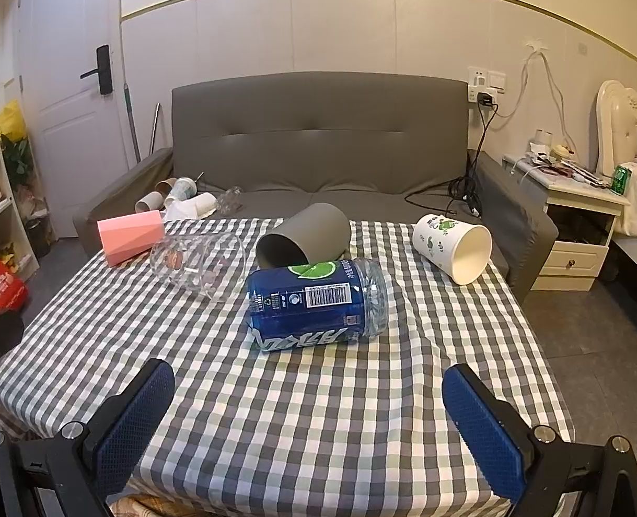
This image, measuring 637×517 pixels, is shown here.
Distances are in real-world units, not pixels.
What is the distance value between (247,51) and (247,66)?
64mm

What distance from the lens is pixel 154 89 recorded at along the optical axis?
1153 millimetres

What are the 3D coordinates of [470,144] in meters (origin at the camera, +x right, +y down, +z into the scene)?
(0.606, -0.457, 1.126)

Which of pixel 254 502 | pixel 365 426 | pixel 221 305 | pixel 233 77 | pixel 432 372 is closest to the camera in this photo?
pixel 254 502

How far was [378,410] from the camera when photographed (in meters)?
0.218

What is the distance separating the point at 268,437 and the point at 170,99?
55.89 inches

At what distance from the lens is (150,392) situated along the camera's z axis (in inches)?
3.31

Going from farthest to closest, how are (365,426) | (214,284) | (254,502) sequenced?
(214,284) > (365,426) > (254,502)

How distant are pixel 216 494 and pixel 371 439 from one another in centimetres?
11.3

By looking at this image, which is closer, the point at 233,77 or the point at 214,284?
the point at 214,284

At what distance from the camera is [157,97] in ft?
3.846

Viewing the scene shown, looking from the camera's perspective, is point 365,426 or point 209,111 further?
point 209,111

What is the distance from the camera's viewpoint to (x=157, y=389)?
89 millimetres

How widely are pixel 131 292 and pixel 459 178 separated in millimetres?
1123

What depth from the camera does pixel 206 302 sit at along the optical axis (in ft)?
1.083

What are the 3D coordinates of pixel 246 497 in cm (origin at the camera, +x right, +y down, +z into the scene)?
(-4.5, 15.1, 15.9)

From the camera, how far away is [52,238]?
5.222ft

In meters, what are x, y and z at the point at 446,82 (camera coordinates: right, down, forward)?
(0.470, -0.648, 0.992)

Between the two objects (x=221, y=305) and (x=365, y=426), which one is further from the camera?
(x=221, y=305)

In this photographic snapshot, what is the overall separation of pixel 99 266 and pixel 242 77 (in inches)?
39.16

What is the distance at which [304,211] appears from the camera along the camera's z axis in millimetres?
363

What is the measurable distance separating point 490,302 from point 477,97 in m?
1.070

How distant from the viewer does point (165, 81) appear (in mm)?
1134
